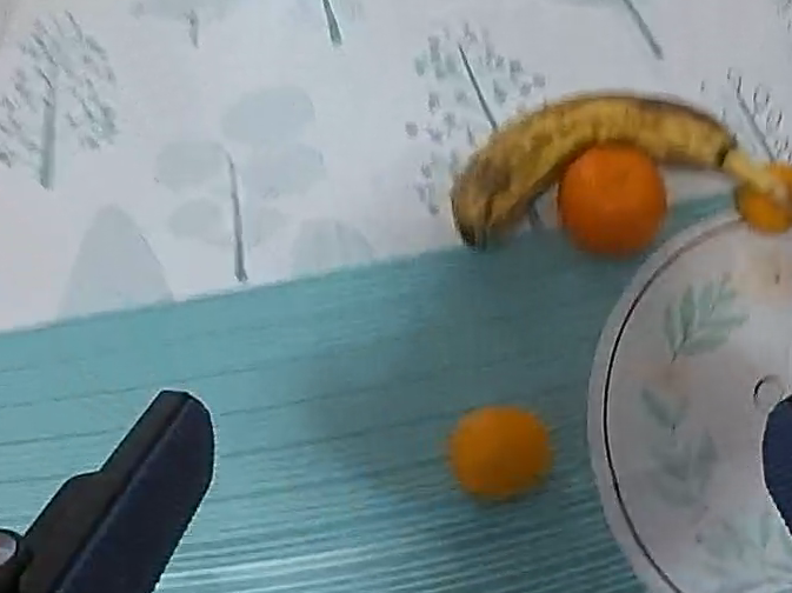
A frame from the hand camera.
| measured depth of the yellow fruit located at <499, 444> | 9 inches |
